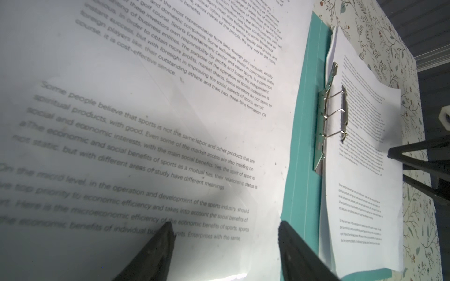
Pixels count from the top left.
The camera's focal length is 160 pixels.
If the teal folder @ (303,182) were moved farther out on its current side of the gripper, which way would it go in the image, left or right? Right
When the teal folder @ (303,182) is dragged toward the photo's centre, which side of it trails, right or left? Right
